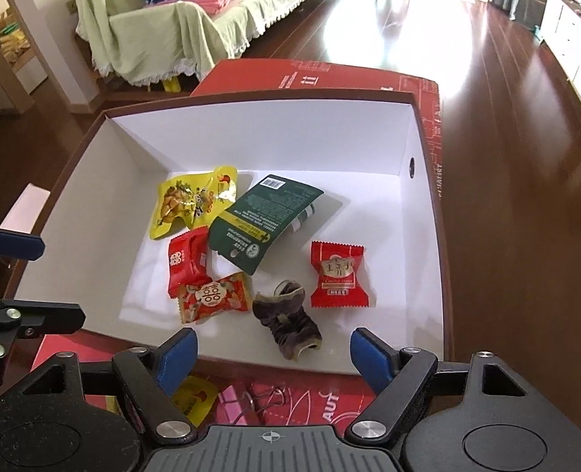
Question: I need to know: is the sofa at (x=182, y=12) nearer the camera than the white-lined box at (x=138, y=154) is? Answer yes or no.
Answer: no

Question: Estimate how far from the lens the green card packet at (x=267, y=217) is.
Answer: 313 mm

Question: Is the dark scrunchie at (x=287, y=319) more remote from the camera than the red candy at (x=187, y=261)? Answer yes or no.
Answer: no

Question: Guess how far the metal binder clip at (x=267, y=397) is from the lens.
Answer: 254 mm

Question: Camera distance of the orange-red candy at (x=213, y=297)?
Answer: 287 mm

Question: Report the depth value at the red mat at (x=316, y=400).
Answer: 250 mm

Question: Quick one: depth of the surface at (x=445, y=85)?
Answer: 1536 mm

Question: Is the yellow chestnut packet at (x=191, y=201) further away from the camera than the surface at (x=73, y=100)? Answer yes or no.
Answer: no

